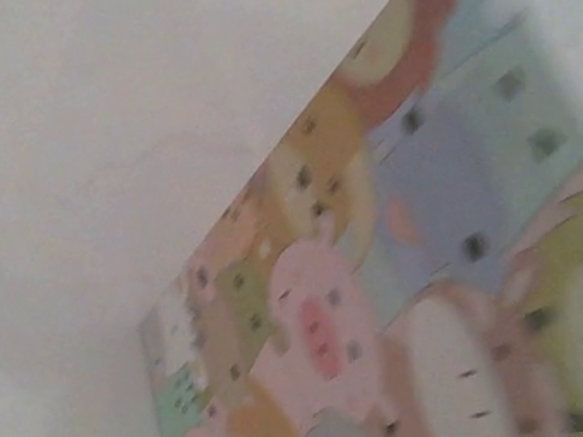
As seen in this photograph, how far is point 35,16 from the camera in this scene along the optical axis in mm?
424

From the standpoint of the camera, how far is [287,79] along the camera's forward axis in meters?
0.508

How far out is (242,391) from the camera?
0.879 feet

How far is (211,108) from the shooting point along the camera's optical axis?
459 millimetres

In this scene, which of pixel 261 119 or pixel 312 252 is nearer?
pixel 312 252

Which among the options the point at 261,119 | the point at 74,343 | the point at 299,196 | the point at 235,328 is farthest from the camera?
the point at 261,119

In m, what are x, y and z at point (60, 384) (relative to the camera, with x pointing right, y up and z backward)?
(-0.115, -0.083, -0.323)

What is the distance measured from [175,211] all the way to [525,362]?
0.918 feet

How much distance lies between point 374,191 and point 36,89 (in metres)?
0.278

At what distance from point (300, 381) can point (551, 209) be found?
0.115 metres

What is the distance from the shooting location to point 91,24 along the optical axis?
443 millimetres

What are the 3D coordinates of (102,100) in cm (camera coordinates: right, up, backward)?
(-12.0, 7.5, -41.8)

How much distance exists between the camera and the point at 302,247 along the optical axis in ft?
0.748

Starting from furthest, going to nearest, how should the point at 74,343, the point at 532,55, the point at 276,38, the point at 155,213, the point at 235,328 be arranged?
the point at 276,38 → the point at 155,213 → the point at 74,343 → the point at 235,328 → the point at 532,55

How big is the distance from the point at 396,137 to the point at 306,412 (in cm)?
10.2

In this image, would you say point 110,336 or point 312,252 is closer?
point 312,252

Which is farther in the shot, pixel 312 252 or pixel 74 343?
pixel 74 343

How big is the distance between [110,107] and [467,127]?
0.982 feet

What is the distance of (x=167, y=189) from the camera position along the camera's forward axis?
0.410 m

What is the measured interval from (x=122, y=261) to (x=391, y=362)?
217 millimetres

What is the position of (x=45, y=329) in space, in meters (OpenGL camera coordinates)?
(-0.126, -0.057, -0.332)

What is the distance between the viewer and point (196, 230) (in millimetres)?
406

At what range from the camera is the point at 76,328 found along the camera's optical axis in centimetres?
34.1
